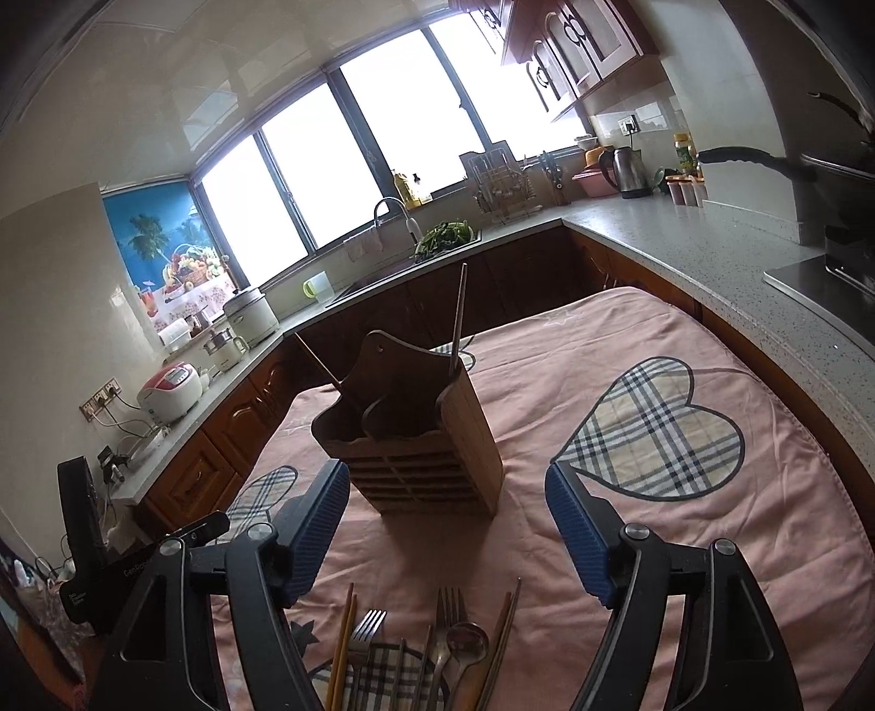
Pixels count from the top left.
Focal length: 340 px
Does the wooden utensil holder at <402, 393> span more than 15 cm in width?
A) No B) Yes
B) Yes
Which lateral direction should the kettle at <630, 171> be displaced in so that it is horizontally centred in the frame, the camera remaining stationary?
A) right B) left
B) left
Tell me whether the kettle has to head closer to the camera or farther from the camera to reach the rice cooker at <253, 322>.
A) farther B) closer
A) farther
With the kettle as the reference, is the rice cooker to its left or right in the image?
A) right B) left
B) left
